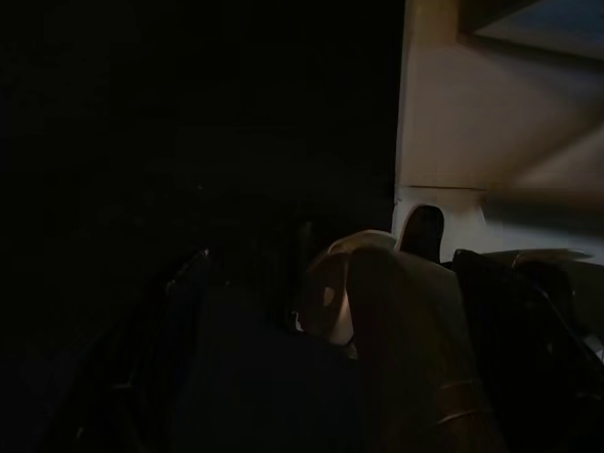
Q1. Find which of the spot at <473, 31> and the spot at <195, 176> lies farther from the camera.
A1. the spot at <473, 31>

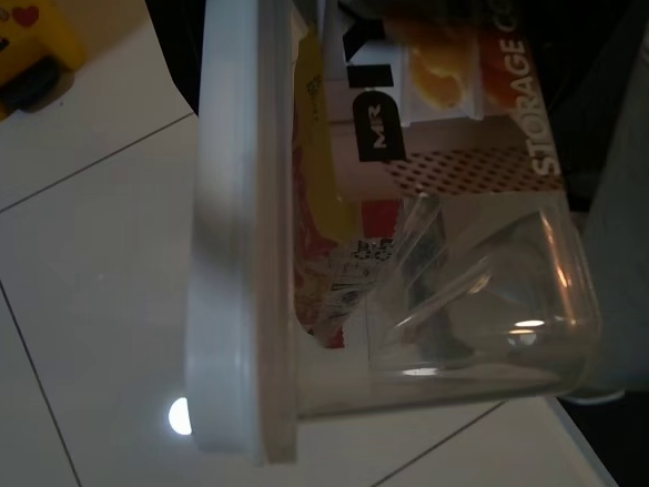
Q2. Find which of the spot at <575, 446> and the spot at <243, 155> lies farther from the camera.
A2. the spot at <575, 446>

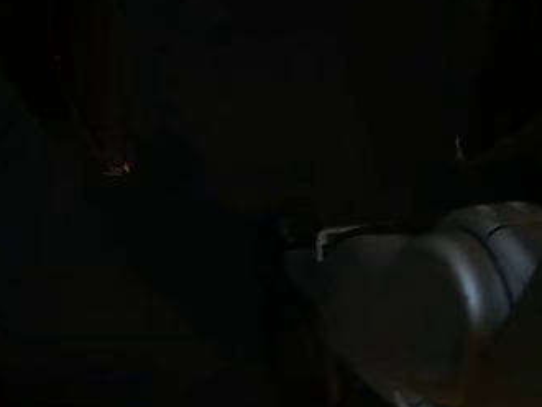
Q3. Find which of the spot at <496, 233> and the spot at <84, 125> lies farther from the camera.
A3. the spot at <496, 233>

